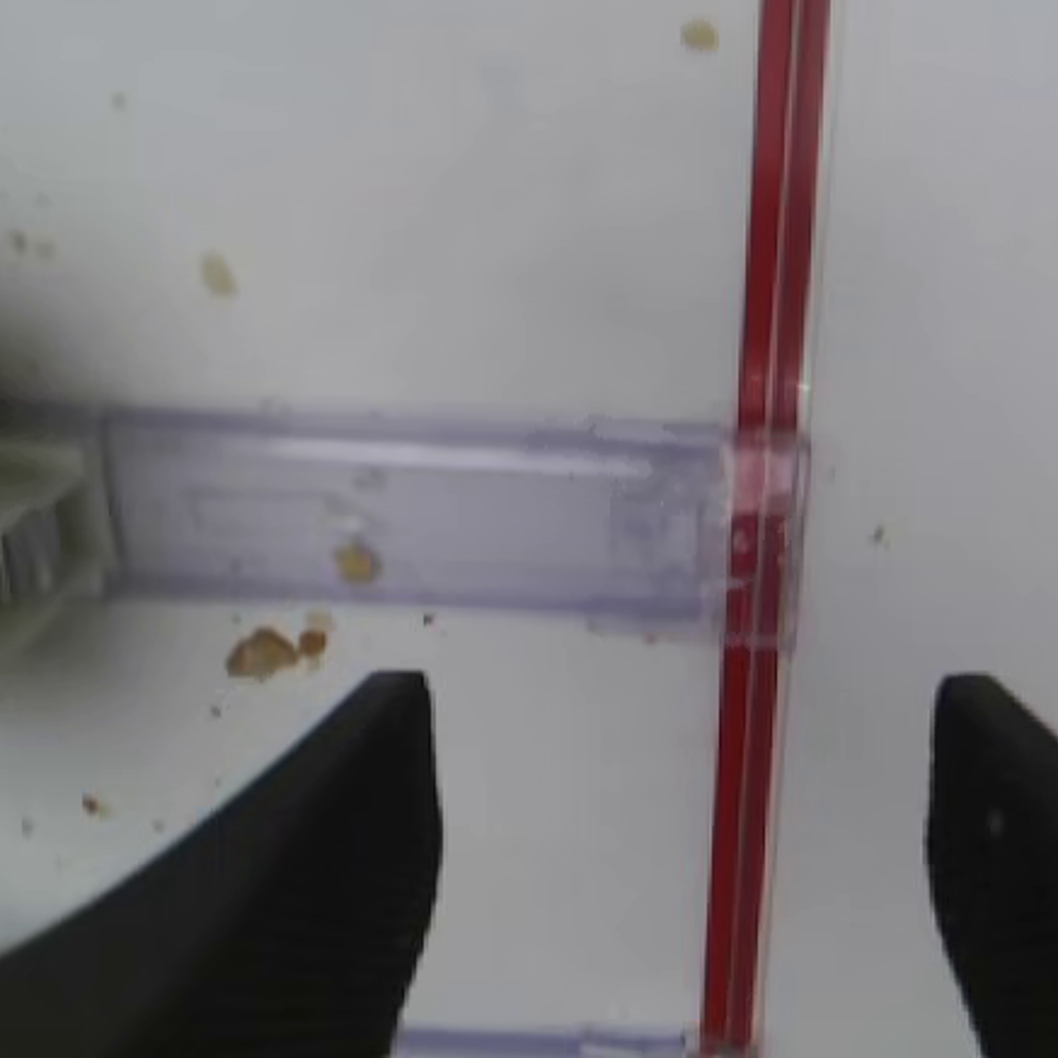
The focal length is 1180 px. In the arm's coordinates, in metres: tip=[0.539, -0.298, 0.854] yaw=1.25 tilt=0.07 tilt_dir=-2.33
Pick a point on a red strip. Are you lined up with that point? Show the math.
Red strip: at (766, 480)
Spot straight below the gripper: (713, 461)
Offset right in the picture ≈ 0.009 m
Offset up in the picture ≈ -0.003 m
Picture right, in the arm's axes = (cos(yaw), sin(yaw)) = (cos(1.25), sin(1.25)) = (0.315, 0.949)
Picture up, in the arm's axes = (-sin(yaw), cos(yaw)) = (-0.949, 0.315)
Move = offset right * picture right + offset up * picture up = 0.009 * (0.315, 0.949) + (-0.003) * (-0.949, 0.315) = (0.006, 0.008) m
New position = tip + move = (0.539, -0.298) + (0.006, 0.008) = (0.545, -0.290) m
Distance to move = sqrt(0.006^2 + 0.008^2) = 0.010 m
Lined up (within 0.02 m)? 0.010 < 0.02, so yes
